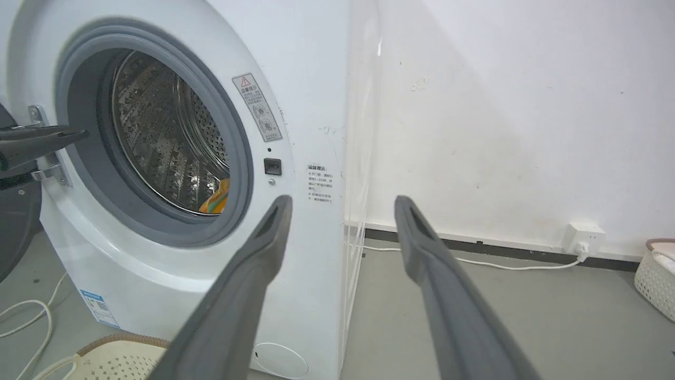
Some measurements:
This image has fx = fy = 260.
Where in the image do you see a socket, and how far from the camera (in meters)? [582, 235], 0.759 m
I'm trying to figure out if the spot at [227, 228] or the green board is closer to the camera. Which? Not in view
